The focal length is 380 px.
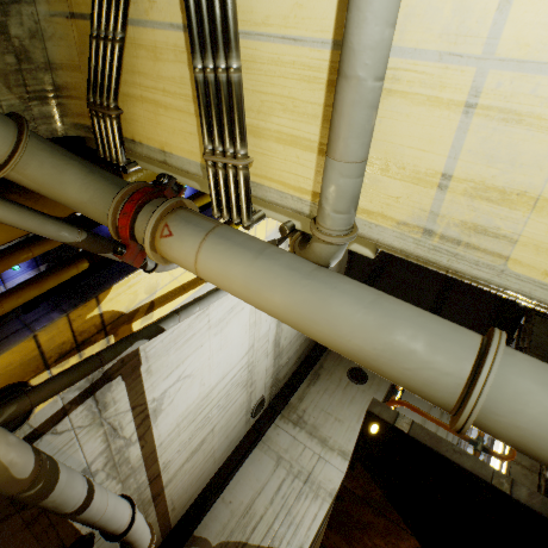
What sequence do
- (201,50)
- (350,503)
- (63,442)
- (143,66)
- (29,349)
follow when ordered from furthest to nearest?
1. (350,503)
2. (63,442)
3. (29,349)
4. (143,66)
5. (201,50)

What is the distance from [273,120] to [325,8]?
77cm

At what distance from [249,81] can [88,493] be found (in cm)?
567

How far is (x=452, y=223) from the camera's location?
7.66 ft

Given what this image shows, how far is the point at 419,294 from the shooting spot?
20956mm

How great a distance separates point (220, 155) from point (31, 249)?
9.78 feet

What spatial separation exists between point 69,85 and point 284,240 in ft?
23.5

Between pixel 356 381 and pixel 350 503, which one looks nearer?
pixel 350 503

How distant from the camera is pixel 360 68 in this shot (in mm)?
1879

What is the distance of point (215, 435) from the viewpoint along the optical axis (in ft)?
38.4

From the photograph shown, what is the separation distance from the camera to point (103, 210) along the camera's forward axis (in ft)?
11.4

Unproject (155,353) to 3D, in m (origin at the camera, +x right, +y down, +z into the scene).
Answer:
(-2.30, 1.49, 7.38)

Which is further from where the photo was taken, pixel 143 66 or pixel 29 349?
pixel 29 349

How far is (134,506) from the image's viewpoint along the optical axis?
267 inches

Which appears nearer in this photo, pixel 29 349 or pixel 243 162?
pixel 243 162

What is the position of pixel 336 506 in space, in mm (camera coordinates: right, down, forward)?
(1014, 3867, 7007)

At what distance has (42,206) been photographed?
12.9 feet

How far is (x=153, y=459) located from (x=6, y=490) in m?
5.36

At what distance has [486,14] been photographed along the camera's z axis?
1725mm

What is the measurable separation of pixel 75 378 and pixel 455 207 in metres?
5.11

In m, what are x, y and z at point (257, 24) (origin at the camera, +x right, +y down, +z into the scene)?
(-0.10, -1.62, 2.31)

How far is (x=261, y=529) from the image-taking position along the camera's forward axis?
12.2 m

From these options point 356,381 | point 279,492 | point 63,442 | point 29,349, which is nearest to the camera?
point 29,349
